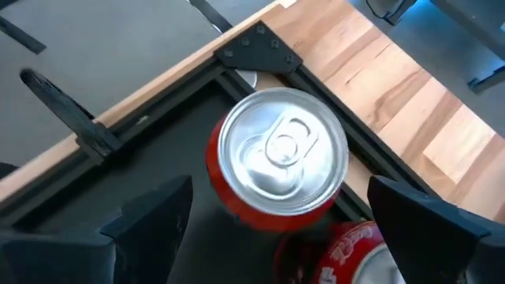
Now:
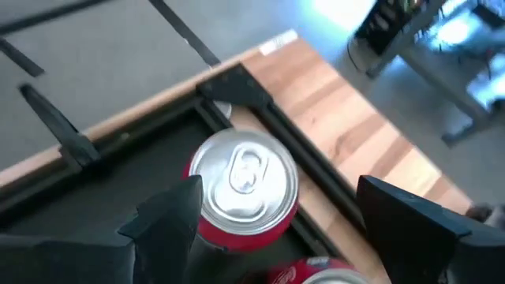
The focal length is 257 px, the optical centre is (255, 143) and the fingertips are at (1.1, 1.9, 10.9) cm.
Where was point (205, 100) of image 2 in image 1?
[226, 69]
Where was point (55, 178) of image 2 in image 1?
[78, 172]
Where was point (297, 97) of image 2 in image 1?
[328, 56]
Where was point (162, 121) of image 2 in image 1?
[182, 97]
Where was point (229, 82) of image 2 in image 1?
[250, 45]
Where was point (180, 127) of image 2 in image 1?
[201, 102]
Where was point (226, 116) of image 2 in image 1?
[251, 85]
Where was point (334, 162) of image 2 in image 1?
[374, 128]
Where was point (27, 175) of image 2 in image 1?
[47, 172]
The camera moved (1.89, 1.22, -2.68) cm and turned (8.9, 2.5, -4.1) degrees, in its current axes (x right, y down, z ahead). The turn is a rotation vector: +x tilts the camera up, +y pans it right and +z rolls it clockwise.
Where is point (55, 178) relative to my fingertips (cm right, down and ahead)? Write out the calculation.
In image 1: (78, 172)
Lens distortion: small
Corrected for the turn = (78, 172) rotated by (-8.9, -2.5, 4.1) degrees = (53, 201)
Shift in y = 201 − 178 = 23 px
Pixels from centre = 201 − 143 = 58 px
Depth = (focal length × move down − pixels from centre × move ahead) ÷ shift = (257 × 1.22 − 58 × (-2.68)) ÷ 23 = (313.54 − (-155.44)) ÷ 23 = 468.98 ÷ 23 = 20.4 cm
Right of the camera ≈ -16.1 cm
Down from the camera ≈ 2.8 cm
From the fingertips = (right, down, depth) − fingertips = (-16.1, 2.8, 20.4) − (1.1, 1.9, 10.9) = (-17.2, 0.9, 9.5) cm
Would closing now pinch that exact spot? no
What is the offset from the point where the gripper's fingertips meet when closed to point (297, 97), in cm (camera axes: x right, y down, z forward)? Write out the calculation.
In image 1: (328, 56)
Lens distortion: small
Corrected for the turn = (328, 56) rotated by (-8.9, -2.5, 4.1) degrees = (318, 104)
Shift in x = 318 − 297 = 21 px
Pixels from centre = 318 − 255 = 63 px
Depth = (focal length × move right − pixels from centre × move ahead) ÷ shift = (257 × 1.89 − 63 × (-2.68)) ÷ 21 = (485.73 − (-168.84)) ÷ 21 = 654.57 ÷ 21 = 31.2 cm
Right of the camera = (x − centre x) × depth ÷ focal length = (297 − 255) × 31.2 ÷ 257 = 5.1 cm
Down from the camera = (y − centre y) × depth ÷ focal length = (97 − 143) × 31.2 ÷ 257 = -5.6 cm
From the fingertips = (right, down, depth) − fingertips = (5.1, -5.6, 31.2) − (1.1, 1.9, 10.9) = (4.0, -7.5, 20.3) cm
Would closing now pinch that exact spot? no
